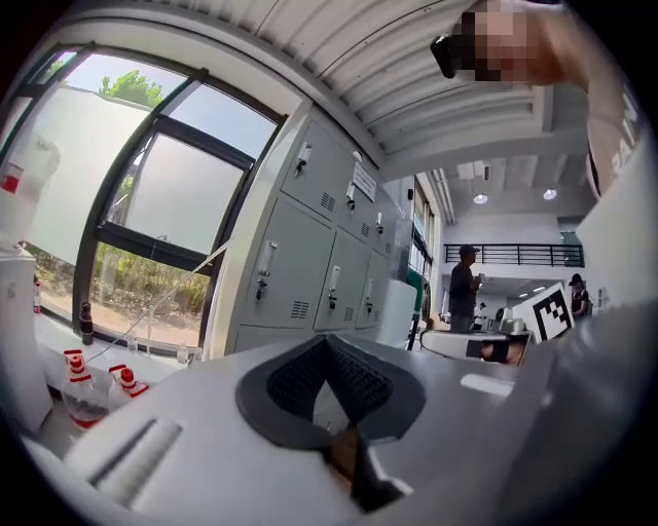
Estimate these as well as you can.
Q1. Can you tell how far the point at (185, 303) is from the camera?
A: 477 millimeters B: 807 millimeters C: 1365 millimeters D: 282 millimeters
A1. B

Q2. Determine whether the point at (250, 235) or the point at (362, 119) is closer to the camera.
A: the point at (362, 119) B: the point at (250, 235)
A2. B

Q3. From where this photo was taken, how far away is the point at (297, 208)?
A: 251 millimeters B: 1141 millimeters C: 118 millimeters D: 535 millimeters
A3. D

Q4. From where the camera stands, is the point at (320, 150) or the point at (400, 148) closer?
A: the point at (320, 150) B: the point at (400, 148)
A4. A

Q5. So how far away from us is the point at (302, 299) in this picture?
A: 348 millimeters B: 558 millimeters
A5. B

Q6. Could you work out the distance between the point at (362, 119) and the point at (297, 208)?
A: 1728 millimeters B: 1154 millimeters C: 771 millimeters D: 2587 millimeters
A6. A

